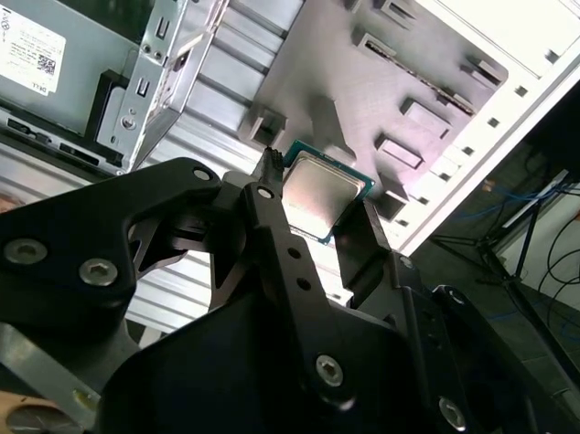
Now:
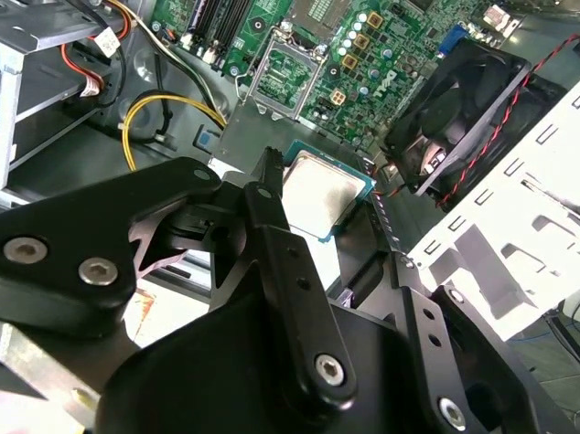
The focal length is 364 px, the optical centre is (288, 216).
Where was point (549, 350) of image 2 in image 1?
[522, 328]
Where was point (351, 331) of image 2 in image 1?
on the gripper
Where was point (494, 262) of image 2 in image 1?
[330, 126]
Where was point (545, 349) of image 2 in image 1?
[518, 327]
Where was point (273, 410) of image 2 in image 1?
on the gripper
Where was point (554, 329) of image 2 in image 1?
[512, 294]
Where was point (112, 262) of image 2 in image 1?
on the gripper
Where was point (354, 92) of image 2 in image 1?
out of view
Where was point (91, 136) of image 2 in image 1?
out of view
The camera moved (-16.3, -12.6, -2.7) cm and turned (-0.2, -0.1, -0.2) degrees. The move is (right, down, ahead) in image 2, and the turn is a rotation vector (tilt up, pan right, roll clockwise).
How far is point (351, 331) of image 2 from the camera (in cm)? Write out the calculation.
In image 1: it moves with the camera, so can't triangulate
Depth by eye ≈ 8.6 cm
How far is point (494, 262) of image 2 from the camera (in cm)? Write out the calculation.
In image 1: (330, 126)
Lens distortion: small
With the camera's turn undone = (330, 126) rotated by (0.2, 0.1, 0.2) degrees = (331, 125)
Parallax in x = 331 − 494 = -163 px
Pixels from centre = 331 − 288 = 43 px
Depth = (focal length × move right − pixels from centre × move ahead) ÷ parallax = (364 × (-16.3) − 43 × (-2.7)) ÷ (-163) = (-5933.2 − (-116.1)) ÷ (-163) = -5817.1 ÷ (-163) = 35.7 cm
